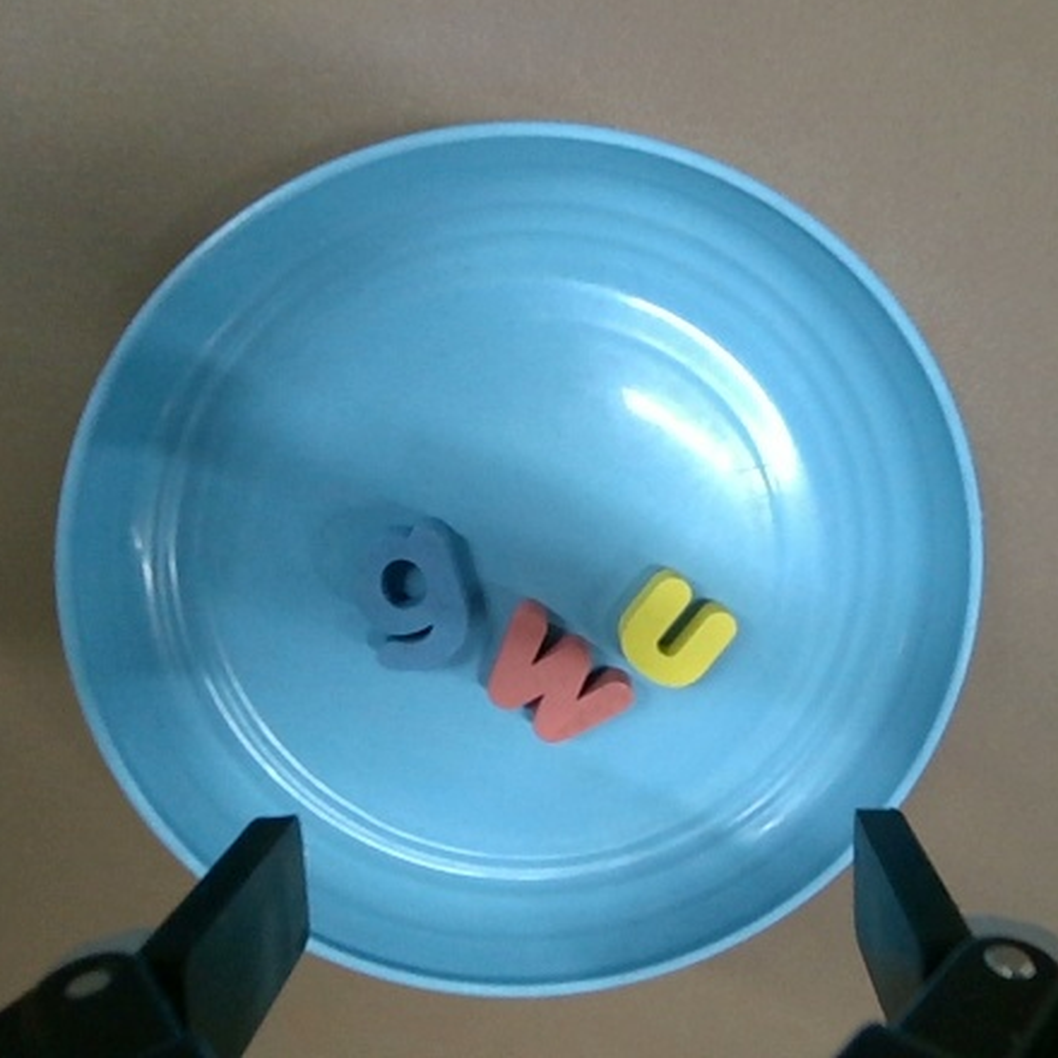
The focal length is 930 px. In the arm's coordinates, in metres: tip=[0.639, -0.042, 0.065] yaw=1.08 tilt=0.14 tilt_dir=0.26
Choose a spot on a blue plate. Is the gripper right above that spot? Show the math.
Blue plate: pixel (571, 342)
Spot straight below the gripper: (571, 686)
Gap right in the image ≈ 0.002 m
Gap up in the image ≈ 0.079 m
Image right, in the arm's axes = (cos(yaw), sin(yaw)) = (cos(1.08), sin(1.08)) = (0.471, 0.882)
Image up, in the arm's axes = (-sin(yaw), cos(yaw)) = (-0.882, 0.471)
Move = gap right · image right + gap up · image up = 0.002 · (0.471, 0.882) + 0.079 · (-0.882, 0.471) = (-0.069, 0.039) m
Target = tip + move = (0.639, -0.042) + (-0.069, 0.039) = (0.570, -0.003) m
Distance to move = √((-0.069)² + 0.039²) = 0.079 m
Lined up (within 0.02 m)? 0.079 ≥ 0.02, so no
